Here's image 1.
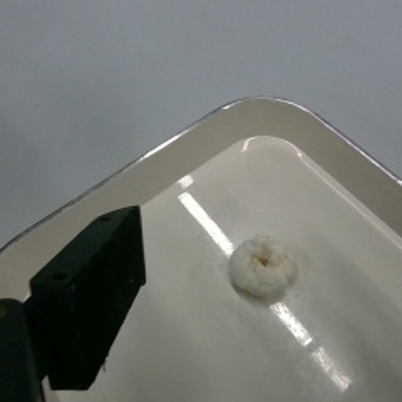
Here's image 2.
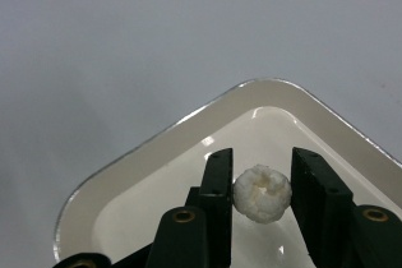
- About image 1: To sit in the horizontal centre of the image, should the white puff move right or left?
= left
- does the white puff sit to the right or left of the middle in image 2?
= right
